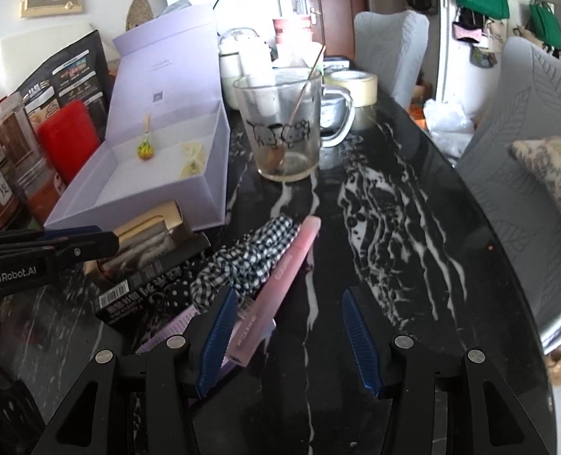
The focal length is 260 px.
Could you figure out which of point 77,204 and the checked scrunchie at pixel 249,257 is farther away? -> Point 77,204
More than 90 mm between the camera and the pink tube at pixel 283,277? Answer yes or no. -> Yes
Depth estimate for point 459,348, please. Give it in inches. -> 5.0 in
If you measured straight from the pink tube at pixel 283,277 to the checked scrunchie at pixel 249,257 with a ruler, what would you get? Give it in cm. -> 2.6 cm
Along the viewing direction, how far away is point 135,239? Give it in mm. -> 181 mm
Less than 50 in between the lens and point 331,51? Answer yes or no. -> No
